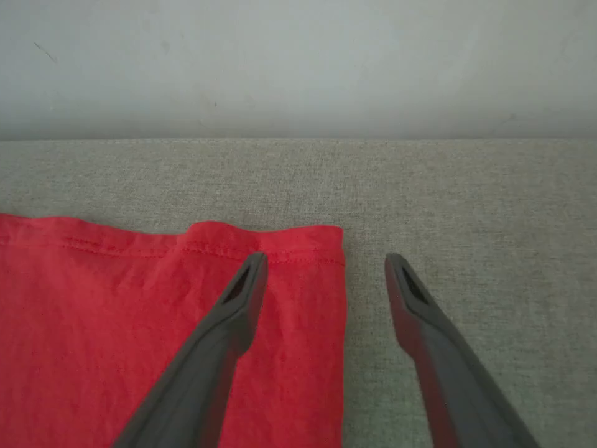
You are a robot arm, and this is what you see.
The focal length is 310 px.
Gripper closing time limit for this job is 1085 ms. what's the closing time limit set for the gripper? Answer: The gripper closing time limit is 1085 ms.
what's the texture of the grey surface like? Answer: It has a fine, woven-looking speckled texture.
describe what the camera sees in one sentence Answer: Two dark gripper fingers point at a red piece of fabric with stitched edges lying on a grey surface, with a pale wall-like surface behind it.
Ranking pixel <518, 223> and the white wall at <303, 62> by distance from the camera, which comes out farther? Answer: the white wall at <303, 62>
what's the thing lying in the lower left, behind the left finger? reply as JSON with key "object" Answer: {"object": "red cloth"}
